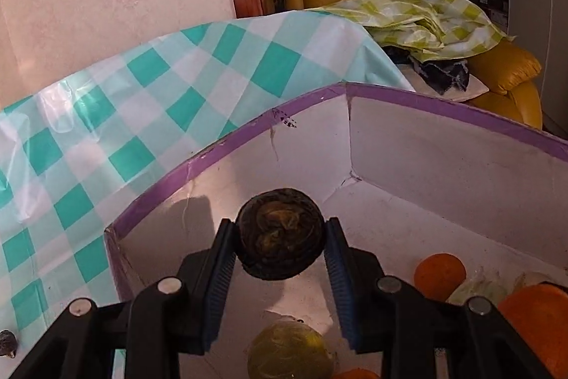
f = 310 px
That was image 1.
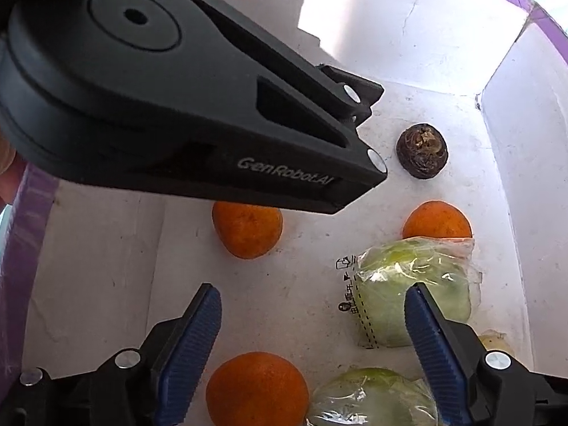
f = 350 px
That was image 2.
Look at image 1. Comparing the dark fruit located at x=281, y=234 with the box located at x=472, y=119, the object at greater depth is the box.
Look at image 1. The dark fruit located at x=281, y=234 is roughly 32 millimeters across.
